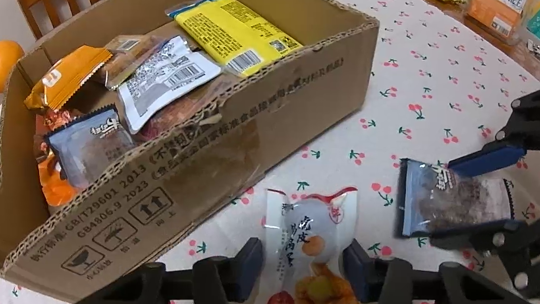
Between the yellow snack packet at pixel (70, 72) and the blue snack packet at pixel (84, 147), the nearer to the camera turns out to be the blue snack packet.
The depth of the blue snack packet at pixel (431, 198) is 17cm.
